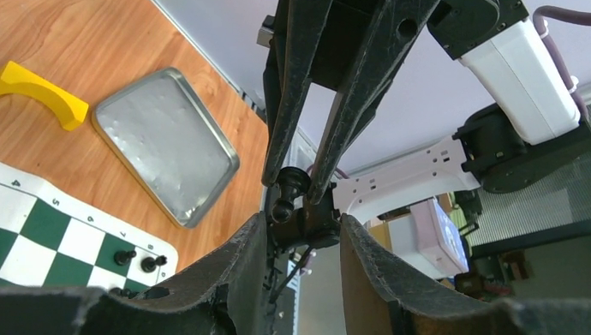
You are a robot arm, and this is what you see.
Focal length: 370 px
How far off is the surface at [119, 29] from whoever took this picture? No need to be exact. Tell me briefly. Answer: The depth of the surface at [119, 29] is 50 centimetres.
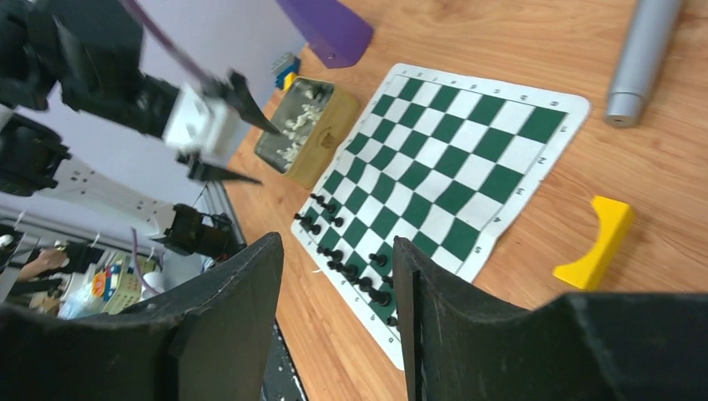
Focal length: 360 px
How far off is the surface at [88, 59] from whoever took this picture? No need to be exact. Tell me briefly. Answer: The depth of the surface at [88, 59] is 29 centimetres.
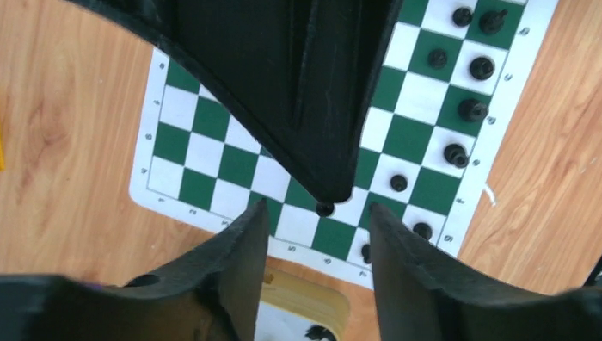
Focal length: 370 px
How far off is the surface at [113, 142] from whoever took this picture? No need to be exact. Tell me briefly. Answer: The depth of the surface at [113, 142] is 40 centimetres.
